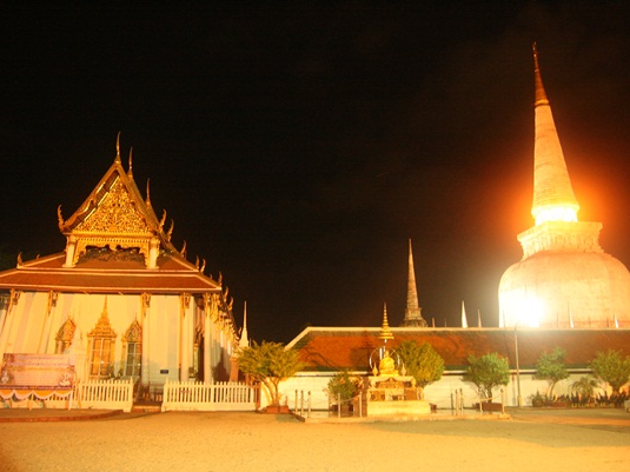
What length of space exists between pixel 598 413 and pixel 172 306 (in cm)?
1625

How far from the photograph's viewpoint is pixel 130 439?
1160 centimetres

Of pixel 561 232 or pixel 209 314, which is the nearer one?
pixel 209 314

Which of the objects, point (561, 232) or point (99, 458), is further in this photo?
point (561, 232)

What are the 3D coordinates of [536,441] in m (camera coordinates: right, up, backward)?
(4.10, -3.82, -11.31)

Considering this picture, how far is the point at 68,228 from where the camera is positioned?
25.6 meters

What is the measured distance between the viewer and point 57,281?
79.4 ft

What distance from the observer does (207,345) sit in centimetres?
2445

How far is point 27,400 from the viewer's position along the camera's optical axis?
19.5m

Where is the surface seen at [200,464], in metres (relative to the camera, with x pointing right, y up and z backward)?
(-1.61, -3.21, -8.62)

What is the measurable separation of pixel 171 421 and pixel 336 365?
10.4 metres

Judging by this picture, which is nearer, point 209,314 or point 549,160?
point 209,314

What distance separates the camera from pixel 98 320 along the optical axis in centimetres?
2425

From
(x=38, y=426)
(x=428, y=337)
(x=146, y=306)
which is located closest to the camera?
(x=38, y=426)

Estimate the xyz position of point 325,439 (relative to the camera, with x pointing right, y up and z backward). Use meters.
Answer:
(0.20, -3.90, -11.70)

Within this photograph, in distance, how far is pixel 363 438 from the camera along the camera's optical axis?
1195 cm

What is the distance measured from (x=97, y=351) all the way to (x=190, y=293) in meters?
4.22

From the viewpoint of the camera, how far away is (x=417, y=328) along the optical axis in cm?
2925

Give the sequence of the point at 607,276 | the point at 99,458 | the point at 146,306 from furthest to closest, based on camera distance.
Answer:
1. the point at 607,276
2. the point at 146,306
3. the point at 99,458

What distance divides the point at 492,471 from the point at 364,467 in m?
1.67

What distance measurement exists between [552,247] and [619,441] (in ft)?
107

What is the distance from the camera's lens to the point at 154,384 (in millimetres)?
22947

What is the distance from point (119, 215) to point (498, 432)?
18390 millimetres
